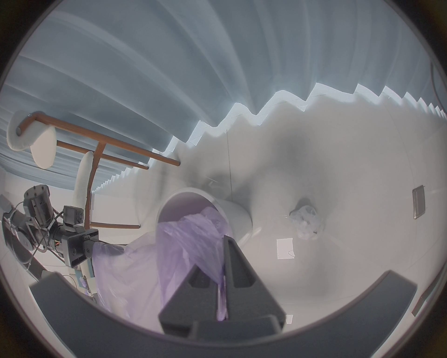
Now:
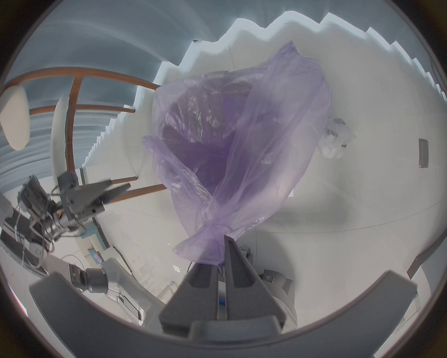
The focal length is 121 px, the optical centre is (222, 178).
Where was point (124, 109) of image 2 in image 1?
[138, 165]
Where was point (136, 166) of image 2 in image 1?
[141, 216]
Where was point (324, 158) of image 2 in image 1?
[301, 239]
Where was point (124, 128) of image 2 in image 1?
[136, 179]
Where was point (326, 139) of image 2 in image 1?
[300, 224]
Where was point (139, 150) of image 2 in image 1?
[146, 204]
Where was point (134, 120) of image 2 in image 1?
[146, 176]
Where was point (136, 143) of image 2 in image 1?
[144, 197]
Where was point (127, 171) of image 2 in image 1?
[132, 218]
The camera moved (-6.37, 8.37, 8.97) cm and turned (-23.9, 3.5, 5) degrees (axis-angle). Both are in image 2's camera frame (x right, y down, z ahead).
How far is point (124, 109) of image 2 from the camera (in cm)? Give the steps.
Match in image 1: (138, 165)
Lens distortion: too large to triangulate
Estimated depth: about 52.8 cm
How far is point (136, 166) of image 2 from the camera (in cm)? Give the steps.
Match in image 1: (141, 216)
Lens distortion: too large to triangulate
Estimated depth: about 67.2 cm
